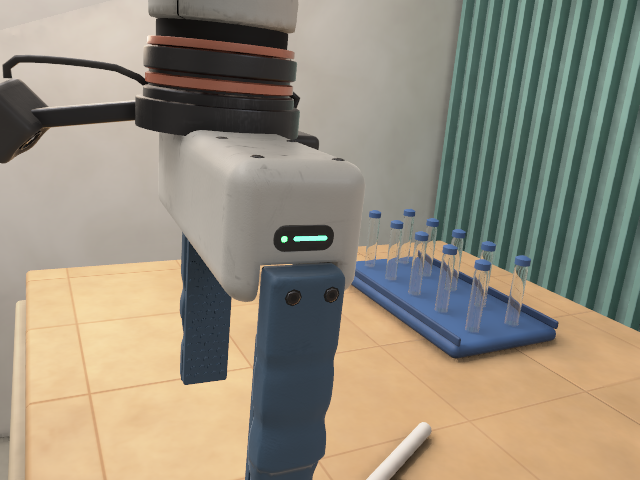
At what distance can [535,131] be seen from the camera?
1.994 m

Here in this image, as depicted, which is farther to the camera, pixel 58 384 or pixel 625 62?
pixel 625 62

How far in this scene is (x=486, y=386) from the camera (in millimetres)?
943

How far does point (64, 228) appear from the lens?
6.286 feet

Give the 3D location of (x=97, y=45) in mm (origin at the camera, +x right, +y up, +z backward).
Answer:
(-704, 615, -1803)

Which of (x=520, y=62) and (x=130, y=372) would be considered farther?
(x=520, y=62)

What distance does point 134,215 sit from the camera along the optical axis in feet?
6.581

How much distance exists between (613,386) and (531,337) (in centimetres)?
16.5

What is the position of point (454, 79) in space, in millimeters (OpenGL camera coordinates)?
(556, 664, -2358)

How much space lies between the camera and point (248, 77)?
21.8 centimetres

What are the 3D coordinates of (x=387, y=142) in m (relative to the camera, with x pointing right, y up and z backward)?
(0.282, 0.407, -2.379)

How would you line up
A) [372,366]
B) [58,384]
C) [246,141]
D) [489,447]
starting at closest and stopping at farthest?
[246,141] → [489,447] → [58,384] → [372,366]

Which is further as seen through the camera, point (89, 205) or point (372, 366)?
point (89, 205)

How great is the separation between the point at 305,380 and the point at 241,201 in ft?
0.189

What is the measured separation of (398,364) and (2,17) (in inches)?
60.50

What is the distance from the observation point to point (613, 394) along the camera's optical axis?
949mm

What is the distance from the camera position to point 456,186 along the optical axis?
94.94 inches

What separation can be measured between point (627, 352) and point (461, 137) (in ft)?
4.579

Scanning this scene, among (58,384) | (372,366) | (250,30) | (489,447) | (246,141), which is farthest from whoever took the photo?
(372,366)

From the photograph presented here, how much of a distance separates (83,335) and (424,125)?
1794 millimetres

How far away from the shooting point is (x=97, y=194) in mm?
1931

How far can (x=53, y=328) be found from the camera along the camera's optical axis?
3.361 feet

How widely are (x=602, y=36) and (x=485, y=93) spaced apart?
1.723 feet
